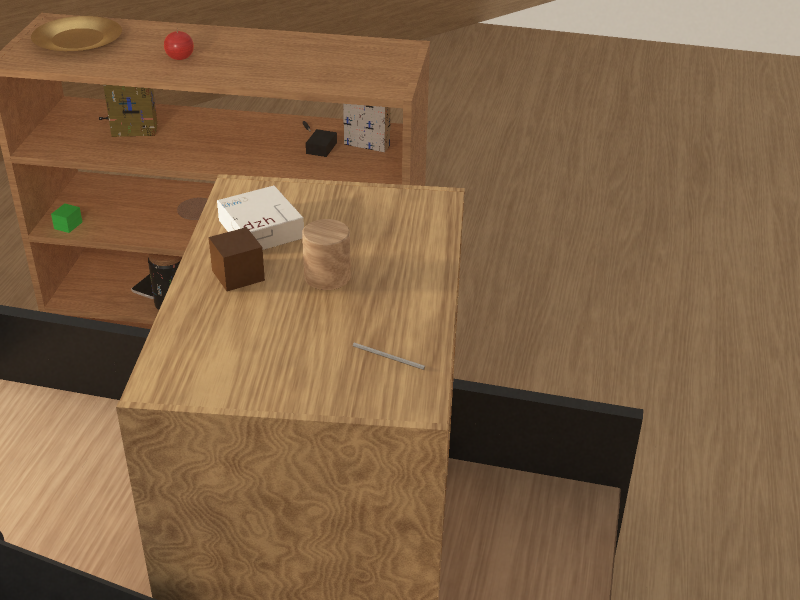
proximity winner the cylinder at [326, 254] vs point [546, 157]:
The cylinder at [326, 254].
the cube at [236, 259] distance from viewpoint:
107.8 centimeters.
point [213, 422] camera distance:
95.4 centimeters.
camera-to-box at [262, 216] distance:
115.8 centimeters.
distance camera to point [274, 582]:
107.9 centimeters.
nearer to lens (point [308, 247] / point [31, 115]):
Point [308, 247].
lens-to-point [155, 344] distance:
102.4 centimeters.
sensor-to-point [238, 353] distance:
101.6 centimeters.
